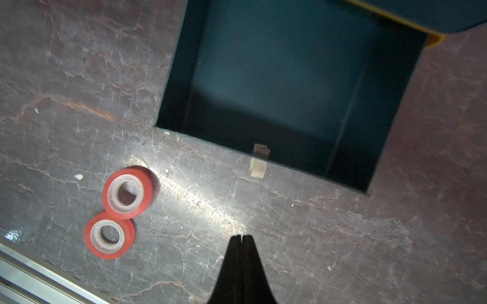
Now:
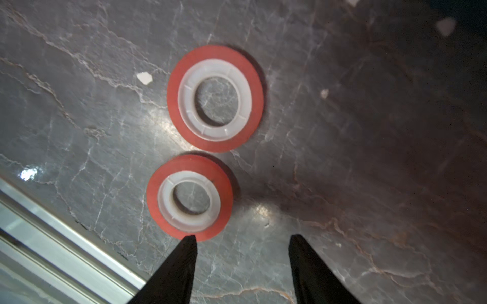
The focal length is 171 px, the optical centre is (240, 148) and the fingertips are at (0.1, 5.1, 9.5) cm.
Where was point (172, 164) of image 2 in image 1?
[98, 216]
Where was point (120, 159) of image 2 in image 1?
[70, 219]
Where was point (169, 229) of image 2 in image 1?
[99, 254]
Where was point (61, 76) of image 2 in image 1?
[35, 182]
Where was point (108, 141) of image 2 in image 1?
[62, 211]
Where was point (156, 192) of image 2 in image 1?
[89, 232]
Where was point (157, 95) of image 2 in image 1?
[86, 184]
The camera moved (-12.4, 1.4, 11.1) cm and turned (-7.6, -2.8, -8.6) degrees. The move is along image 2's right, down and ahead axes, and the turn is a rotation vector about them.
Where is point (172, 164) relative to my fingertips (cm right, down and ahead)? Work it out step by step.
Match in image 1: (98, 216)
Lens distortion: small
With the camera's turn undone = (98, 216) rotated by (7.6, 2.8, 8.6) degrees = (110, 169)
Parallax in x = 110 - 172 = -62 px
Pixels from centre = 110 - 240 = -130 px
Depth = (focal length * move right - pixels from centre * move ahead) / parallax = (171 * (-12.4) - (-130) * 11.1) / (-62) = (-2120.4 - (-1443)) / (-62) = -677.4 / (-62) = 10.9 cm
Right of the camera = (x - centre x) * depth / focal length = (172 - 240) * 10.9 / 171 = -4.3 cm
Down from the camera = (y - centre y) * depth / focal length = (164 - 148) * 10.9 / 171 = 1.0 cm
From the fingertips = (right, down, depth) - fingertips = (-4.3, 1.0, 10.9) - (0.1, 5.1, 9.5) = (-4.4, -4.1, 1.4) cm
Between the fingers? no
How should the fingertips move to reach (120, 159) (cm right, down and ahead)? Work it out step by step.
Match in image 1: (70, 219)
Lens distortion: small
With the camera's turn undone = (70, 219) rotated by (7.6, 2.8, 8.6) degrees = (85, 168)
Parallax in x = 85 - 120 = -35 px
Pixels from centre = 85 - 240 = -155 px
Depth = (focal length * move right - pixels from centre * move ahead) / parallax = (171 * (-12.4) - (-155) * 11.1) / (-35) = (-2120.4 - (-1720.5)) / (-35) = -399.9 / (-35) = 11.4 cm
Right of the camera = (x - centre x) * depth / focal length = (120 - 240) * 11.4 / 171 = -8.0 cm
Down from the camera = (y - centre y) * depth / focal length = (159 - 148) * 11.4 / 171 = 0.7 cm
From the fingertips = (right, down, depth) - fingertips = (-8.0, 0.7, 11.4) - (0.1, 5.1, 9.5) = (-8.1, -4.4, 1.9) cm
Between the fingers? no
